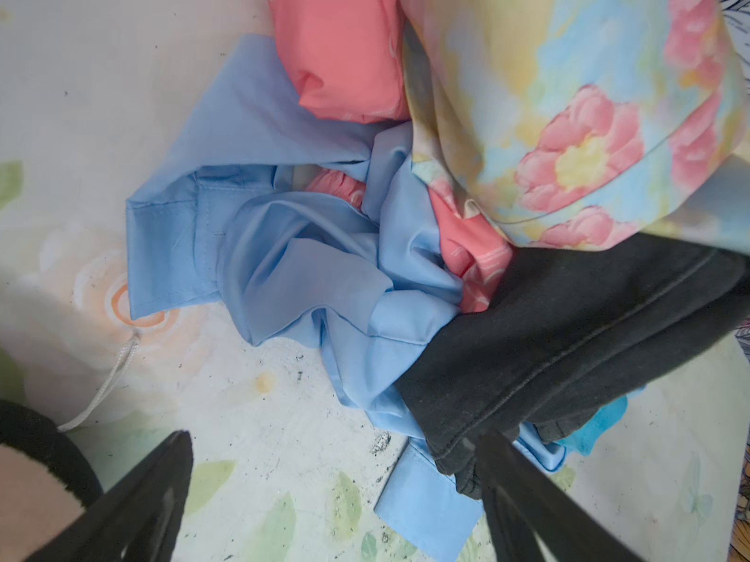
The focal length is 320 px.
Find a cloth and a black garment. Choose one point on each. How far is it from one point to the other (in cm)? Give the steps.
Cloth: pixel (336, 40), depth: about 14.8 cm
Black garment: pixel (592, 321), depth: about 15.2 cm
Gap across the image: about 17.5 cm
Depth gap = 15.2 - 14.8 = 0.4 cm
Total distance = sqrt(gap across the image^2 + depth gap^2) = sqrt(17.5^2 + 0.4^2) = 17.5 cm
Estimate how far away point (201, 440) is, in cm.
18.1
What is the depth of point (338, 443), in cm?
21.8
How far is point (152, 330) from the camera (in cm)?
17.3
